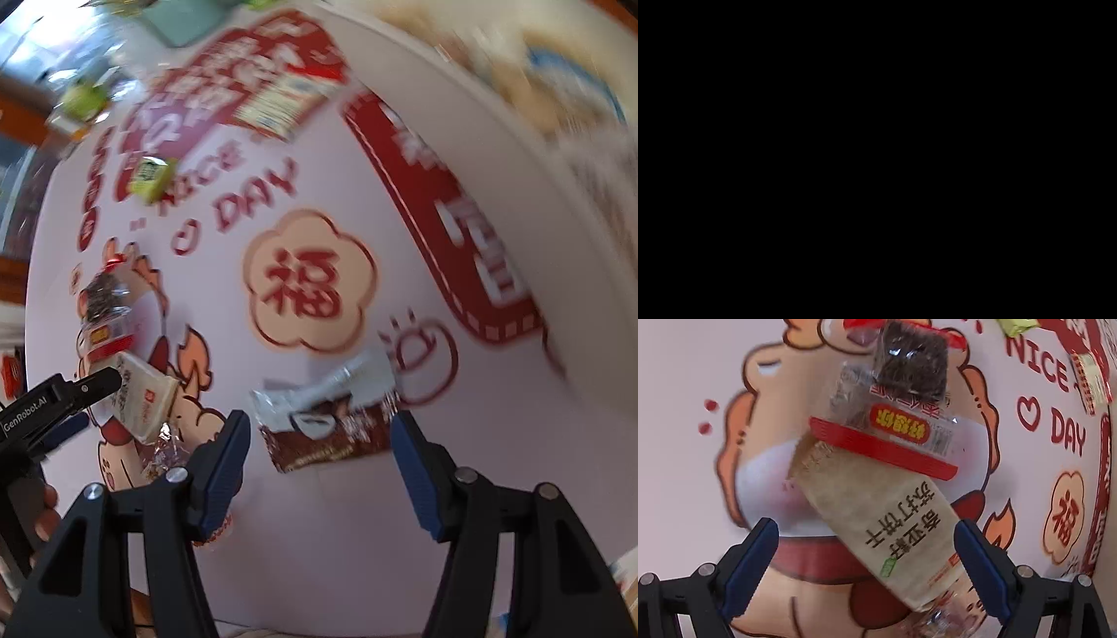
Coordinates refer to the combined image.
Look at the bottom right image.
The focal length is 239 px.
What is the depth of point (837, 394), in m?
0.116
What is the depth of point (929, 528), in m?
0.122
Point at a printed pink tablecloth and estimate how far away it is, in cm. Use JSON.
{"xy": [671, 388], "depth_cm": 11.5}
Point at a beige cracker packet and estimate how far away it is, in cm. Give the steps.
Pixel: (884, 515)
Edges: (845, 545), (918, 473)
Apparent size = sqrt((918 - 845)^2 + (545 - 473)^2) = 103 px
Real size ≈ 5.3 cm
Depth = focal length * real size / apparent size = 239 * 5.3 / 103 = 12.3 cm
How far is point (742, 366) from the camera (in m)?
0.123
